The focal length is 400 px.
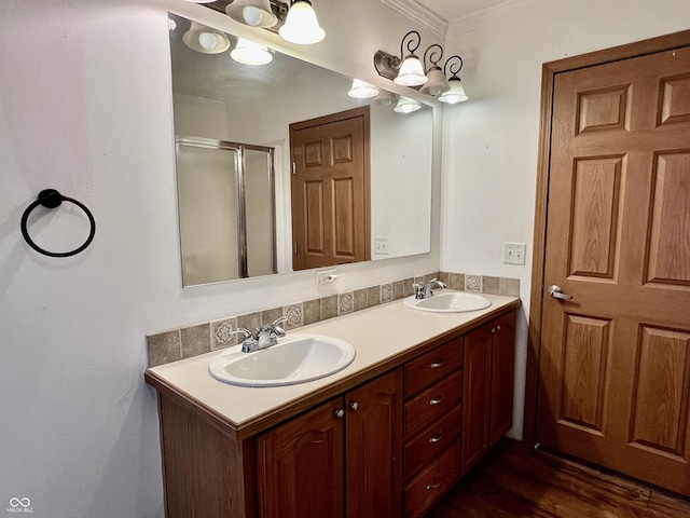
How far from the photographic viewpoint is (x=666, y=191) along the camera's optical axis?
1.78m

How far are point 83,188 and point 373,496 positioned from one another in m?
1.33

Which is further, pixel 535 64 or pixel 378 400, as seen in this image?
pixel 535 64

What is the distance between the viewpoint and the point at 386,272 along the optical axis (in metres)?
2.19

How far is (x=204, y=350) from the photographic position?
4.66 ft

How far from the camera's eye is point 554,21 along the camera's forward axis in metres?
2.02

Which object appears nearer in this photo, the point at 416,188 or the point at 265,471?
the point at 265,471

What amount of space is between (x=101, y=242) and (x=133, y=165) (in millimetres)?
251

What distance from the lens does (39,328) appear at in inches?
42.5

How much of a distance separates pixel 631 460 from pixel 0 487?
2.51 metres

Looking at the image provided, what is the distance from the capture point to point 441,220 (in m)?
2.55

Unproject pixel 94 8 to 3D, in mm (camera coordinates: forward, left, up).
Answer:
(1130, 702, 702)

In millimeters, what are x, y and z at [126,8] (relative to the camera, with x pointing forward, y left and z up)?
(1186, 642, 737)

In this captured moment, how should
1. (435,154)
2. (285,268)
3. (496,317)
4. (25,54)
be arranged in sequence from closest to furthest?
(25,54)
(285,268)
(496,317)
(435,154)

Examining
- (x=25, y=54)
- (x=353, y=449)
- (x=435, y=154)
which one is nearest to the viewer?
(x=25, y=54)

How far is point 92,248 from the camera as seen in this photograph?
1160mm

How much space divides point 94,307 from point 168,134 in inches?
22.8

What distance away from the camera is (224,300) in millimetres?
1484

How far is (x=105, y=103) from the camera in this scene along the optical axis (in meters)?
1.17

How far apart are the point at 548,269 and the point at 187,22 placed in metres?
1.98

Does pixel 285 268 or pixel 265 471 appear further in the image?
pixel 285 268

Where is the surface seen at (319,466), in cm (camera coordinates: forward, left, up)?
(118, 7, -61)

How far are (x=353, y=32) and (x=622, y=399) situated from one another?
86.1 inches
